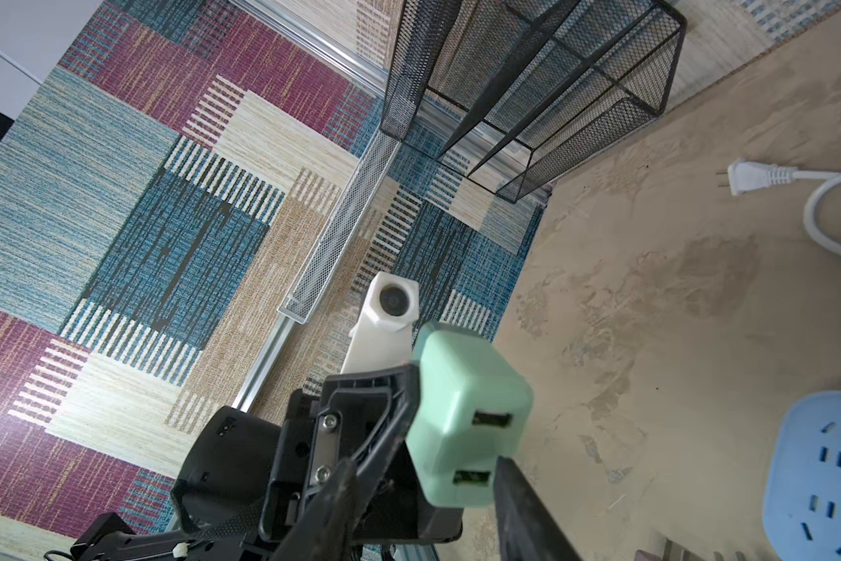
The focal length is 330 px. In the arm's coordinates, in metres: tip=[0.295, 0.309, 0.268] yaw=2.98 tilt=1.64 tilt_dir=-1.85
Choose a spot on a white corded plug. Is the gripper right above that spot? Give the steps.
White corded plug: pixel (753, 177)
Going straight down, the gripper lands at: (434, 483)
Gap right in the image ≈ 0.209 m
Gap up in the image ≈ 0.235 m
Image right, in the arm's axes = (cos(yaw), sin(yaw)) = (cos(2.98), sin(2.98)) = (-0.987, 0.161)
Image up, in the arm's axes = (-sin(yaw), cos(yaw)) = (-0.161, -0.987)
Move = gap right × image right + gap up × image up = 0.209 × (-0.987, 0.161) + 0.235 × (-0.161, -0.987) = (-0.244, -0.198) m
Target = tip + move = (0.295, 0.309) + (-0.244, -0.198) = (0.051, 0.111) m
Length of the move = √((-0.244)² + (-0.198)²) = 0.314 m
Lined up (within 0.02 m)? 0.314 ≥ 0.02, so no
